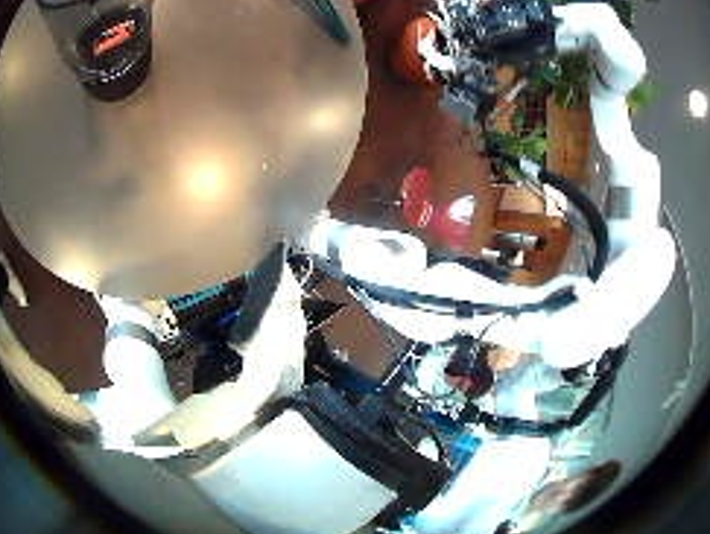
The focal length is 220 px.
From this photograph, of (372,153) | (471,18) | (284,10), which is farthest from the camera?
(372,153)

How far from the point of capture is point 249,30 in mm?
216

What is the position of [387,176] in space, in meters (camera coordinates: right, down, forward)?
(0.295, -0.799, 1.871)

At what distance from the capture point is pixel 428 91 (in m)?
1.98

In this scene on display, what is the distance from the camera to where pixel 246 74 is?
0.26 meters

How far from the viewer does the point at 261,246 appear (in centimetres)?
42.4

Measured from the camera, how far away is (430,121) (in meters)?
2.18

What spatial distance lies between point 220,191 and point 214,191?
1.0 cm

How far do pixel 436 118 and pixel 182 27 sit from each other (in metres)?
2.94

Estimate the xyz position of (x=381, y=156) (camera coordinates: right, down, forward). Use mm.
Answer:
(231, -935, 1726)

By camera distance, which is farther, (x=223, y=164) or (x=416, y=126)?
(x=416, y=126)

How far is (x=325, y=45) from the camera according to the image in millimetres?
326

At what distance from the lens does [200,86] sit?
0.22 m

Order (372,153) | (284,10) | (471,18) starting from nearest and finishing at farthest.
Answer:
(471,18), (284,10), (372,153)

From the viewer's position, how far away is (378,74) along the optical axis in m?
1.36

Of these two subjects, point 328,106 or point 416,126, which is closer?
point 328,106

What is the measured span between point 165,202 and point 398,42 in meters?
2.00

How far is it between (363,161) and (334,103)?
4.169 feet

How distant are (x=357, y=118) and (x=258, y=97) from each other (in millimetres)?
274

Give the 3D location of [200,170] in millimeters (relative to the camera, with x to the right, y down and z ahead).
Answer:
(-255, -133, 289)

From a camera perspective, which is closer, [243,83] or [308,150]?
[243,83]

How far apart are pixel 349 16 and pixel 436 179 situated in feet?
8.69

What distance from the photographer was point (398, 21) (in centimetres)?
125.4
